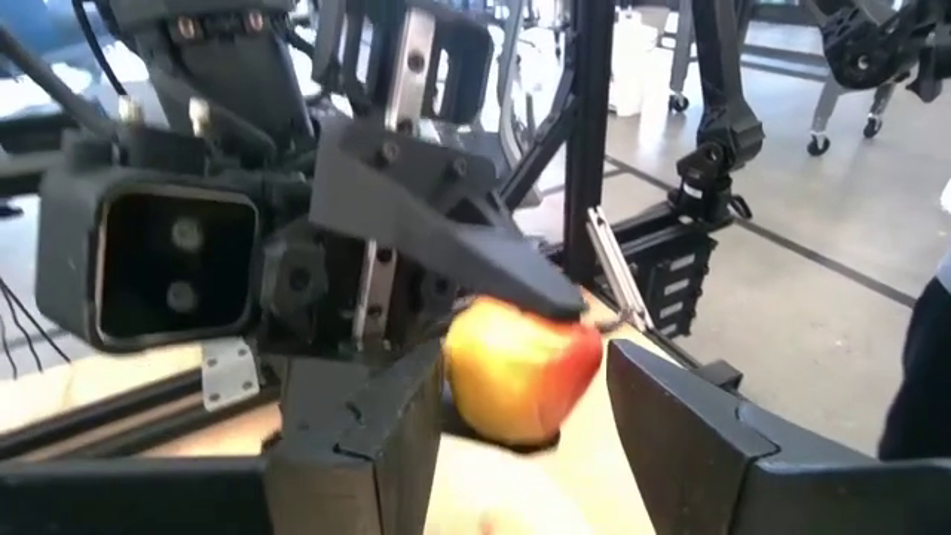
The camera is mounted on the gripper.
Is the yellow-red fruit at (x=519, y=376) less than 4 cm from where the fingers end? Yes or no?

yes

